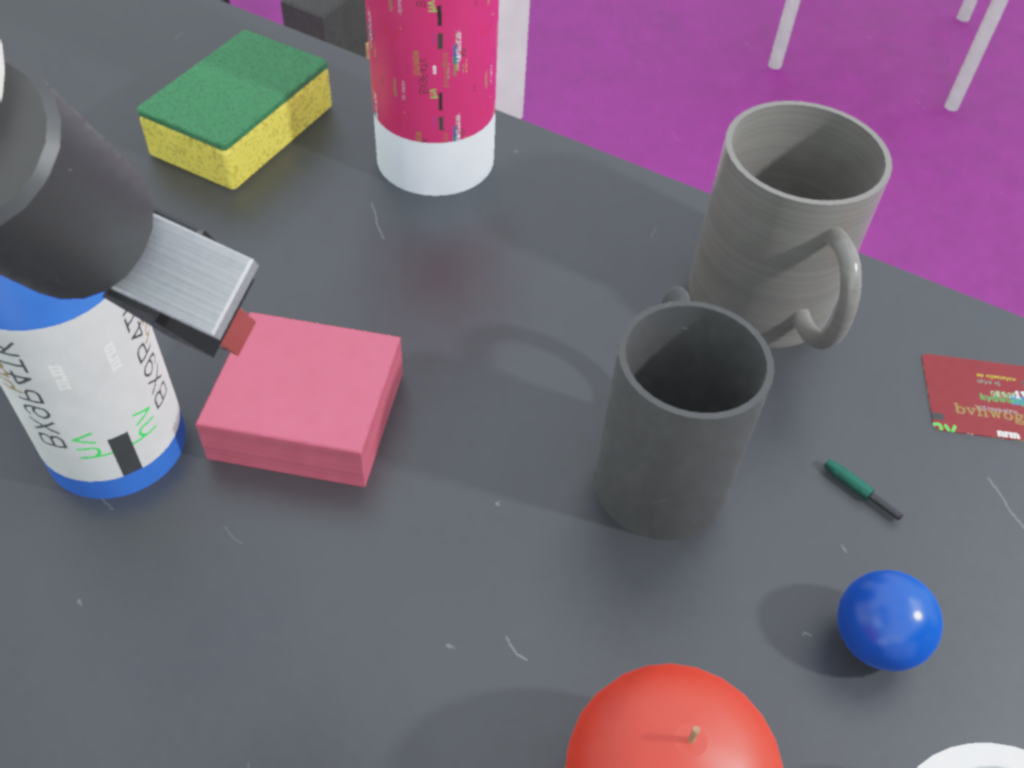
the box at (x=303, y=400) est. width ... 85 mm
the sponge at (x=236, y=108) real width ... 80 mm
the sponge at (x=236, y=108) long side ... 118 mm
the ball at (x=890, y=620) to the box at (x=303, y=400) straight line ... 282 mm
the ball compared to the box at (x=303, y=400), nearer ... The ball
